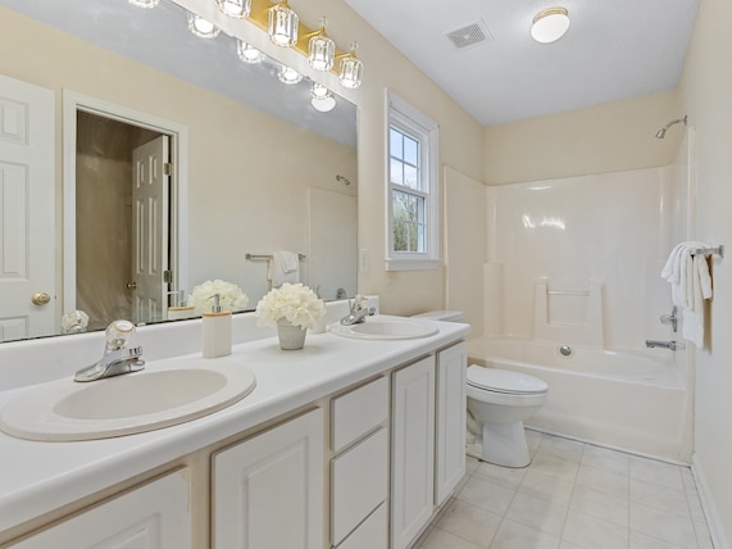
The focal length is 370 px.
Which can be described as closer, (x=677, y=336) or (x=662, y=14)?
(x=662, y=14)

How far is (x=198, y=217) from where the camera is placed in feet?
4.10

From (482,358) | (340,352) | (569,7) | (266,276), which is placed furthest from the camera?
(482,358)

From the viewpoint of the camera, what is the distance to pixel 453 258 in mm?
2830

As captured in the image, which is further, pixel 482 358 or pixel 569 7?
pixel 482 358

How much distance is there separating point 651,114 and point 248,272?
3166mm

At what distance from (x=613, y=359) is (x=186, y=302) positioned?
296cm

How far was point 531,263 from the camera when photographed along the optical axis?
3.29m

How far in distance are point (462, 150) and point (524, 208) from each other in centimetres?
81

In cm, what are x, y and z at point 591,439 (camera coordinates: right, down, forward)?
(142, 104, 230)

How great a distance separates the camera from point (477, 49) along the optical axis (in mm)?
2205

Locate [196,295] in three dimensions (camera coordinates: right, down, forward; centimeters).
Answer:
(-57, 7, 123)

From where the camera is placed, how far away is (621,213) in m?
2.89

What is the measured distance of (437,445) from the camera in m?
1.45

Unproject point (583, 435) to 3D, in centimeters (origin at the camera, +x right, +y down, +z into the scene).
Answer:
(139, 102, 233)

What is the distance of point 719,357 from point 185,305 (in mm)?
2028

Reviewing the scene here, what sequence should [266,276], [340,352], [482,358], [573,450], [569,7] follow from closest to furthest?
[340,352]
[266,276]
[569,7]
[573,450]
[482,358]

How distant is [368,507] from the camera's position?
1.10 meters

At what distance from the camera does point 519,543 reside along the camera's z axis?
149cm

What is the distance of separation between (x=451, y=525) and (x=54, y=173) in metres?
1.90

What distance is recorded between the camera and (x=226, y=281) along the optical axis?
1.32 metres

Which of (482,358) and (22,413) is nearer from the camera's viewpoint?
(22,413)

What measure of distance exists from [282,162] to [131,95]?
580 millimetres
